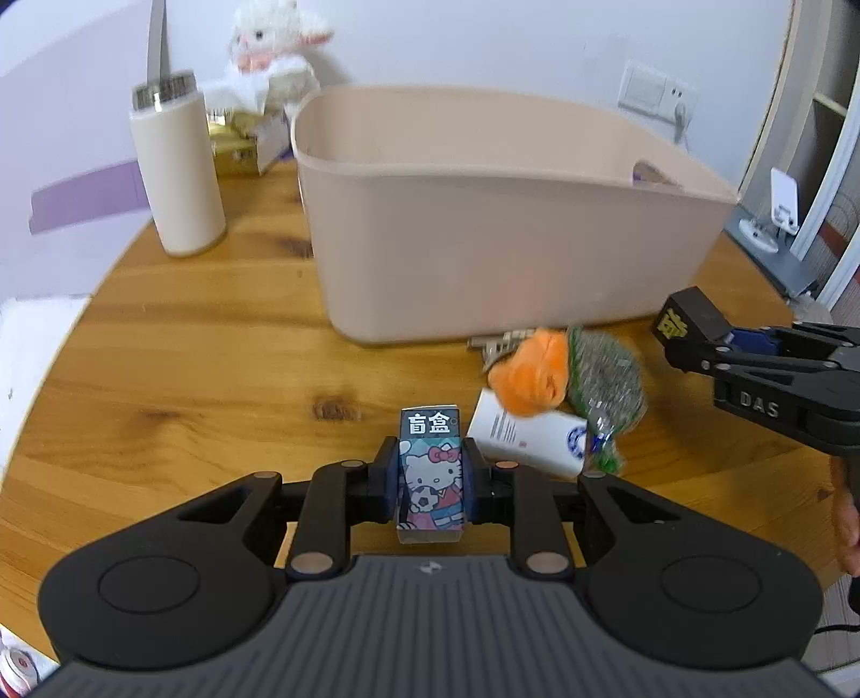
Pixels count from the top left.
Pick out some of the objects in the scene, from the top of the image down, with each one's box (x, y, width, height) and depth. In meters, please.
- white plush toy: [201, 0, 132, 117]; 0.393 m
- white wall socket: [618, 61, 80, 63]; 0.533 m
- white cylindrical bottle: [130, 71, 96, 185]; 0.212 m
- beige storage bin: [292, 86, 444, 257]; 0.164 m
- yellow tissue box: [207, 110, 83, 66]; 0.375 m
- white box: [467, 389, 119, 89]; 0.187 m

